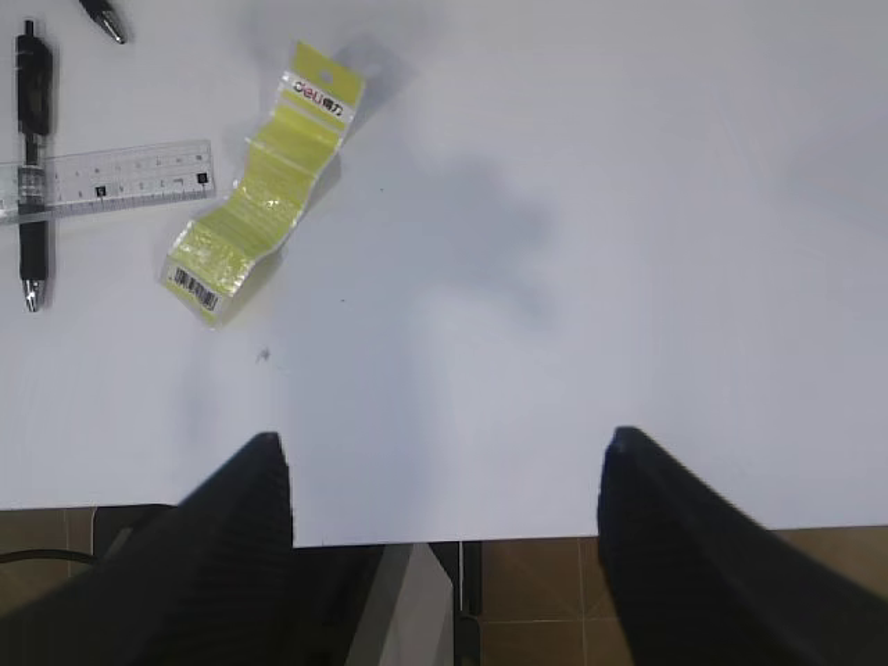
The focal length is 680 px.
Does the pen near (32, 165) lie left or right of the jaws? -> left
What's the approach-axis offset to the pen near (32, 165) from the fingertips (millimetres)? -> 249 millimetres
